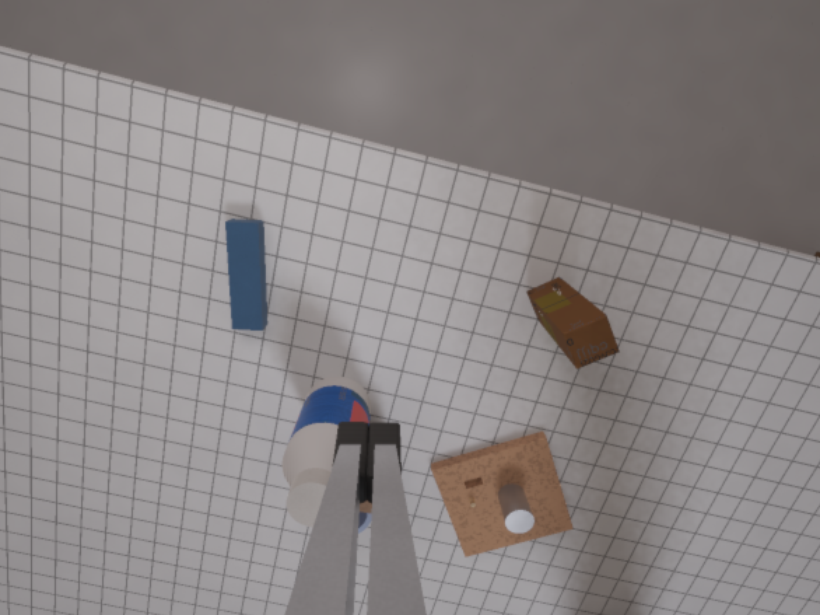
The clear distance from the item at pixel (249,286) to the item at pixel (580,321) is 7.1 in.
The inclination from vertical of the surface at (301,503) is 90 deg.
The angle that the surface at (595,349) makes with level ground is 0 deg.
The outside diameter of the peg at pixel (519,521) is 0.8 in.
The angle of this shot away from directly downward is 18 deg.
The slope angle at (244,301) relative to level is 0 deg.
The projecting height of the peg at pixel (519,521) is 1.2 in.
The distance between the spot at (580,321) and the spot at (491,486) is 7.0 in.
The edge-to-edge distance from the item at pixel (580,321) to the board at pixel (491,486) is 3.6 in.
